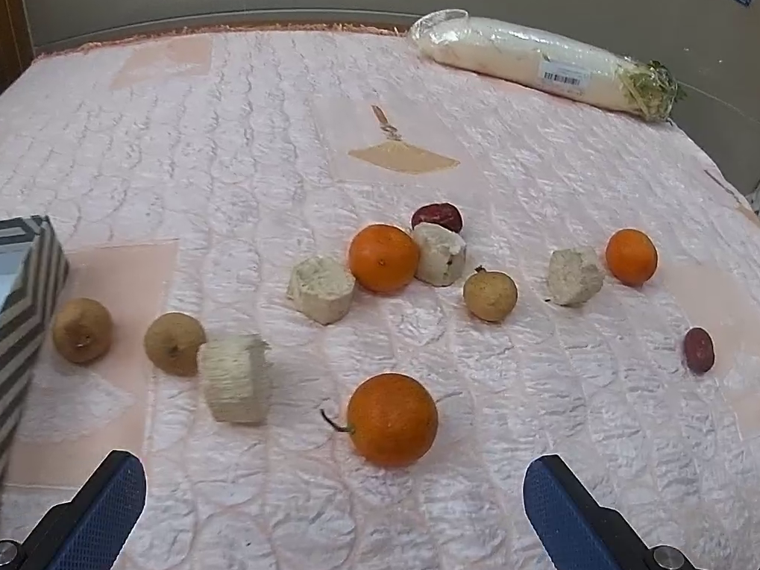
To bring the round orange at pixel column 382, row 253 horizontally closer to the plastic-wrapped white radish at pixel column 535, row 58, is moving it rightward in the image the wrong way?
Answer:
No
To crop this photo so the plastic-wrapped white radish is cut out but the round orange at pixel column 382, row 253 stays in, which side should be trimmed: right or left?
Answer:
Right
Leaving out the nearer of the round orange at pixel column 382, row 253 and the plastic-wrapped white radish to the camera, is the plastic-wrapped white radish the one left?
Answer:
Yes
